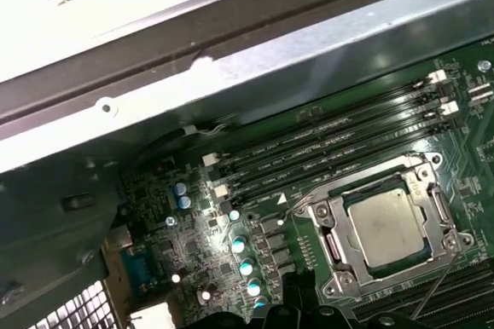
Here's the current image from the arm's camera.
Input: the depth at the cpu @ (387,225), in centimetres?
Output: About 21.0 cm.
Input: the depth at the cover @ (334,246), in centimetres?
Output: About 21.5 cm.
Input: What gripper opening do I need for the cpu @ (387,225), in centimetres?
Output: Best guess: 4.3 cm.
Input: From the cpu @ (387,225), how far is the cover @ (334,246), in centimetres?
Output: Close to 3.6 cm.
